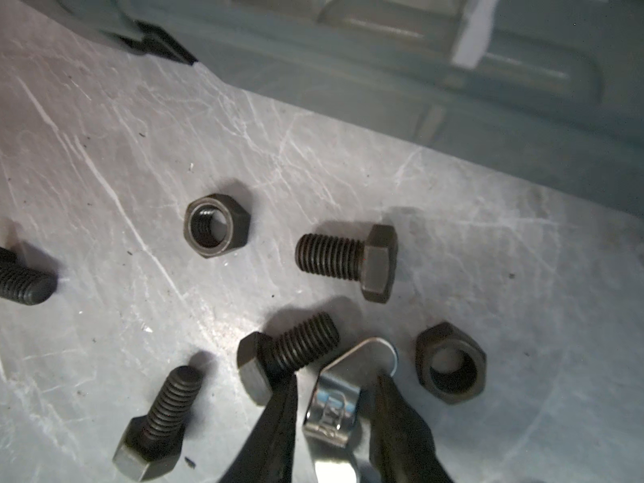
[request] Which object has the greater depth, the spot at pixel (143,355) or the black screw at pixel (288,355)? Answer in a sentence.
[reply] It's the spot at pixel (143,355).
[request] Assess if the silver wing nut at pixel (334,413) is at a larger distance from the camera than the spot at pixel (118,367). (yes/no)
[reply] No.
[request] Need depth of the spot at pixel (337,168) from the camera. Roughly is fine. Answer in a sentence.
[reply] It's about 102 mm away.
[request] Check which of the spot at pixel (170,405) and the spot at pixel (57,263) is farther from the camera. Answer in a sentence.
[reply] That's the spot at pixel (57,263).
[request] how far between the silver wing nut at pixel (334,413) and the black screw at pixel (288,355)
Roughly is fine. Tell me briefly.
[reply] Roughly 24 mm.
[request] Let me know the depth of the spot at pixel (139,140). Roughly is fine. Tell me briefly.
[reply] Around 119 mm.
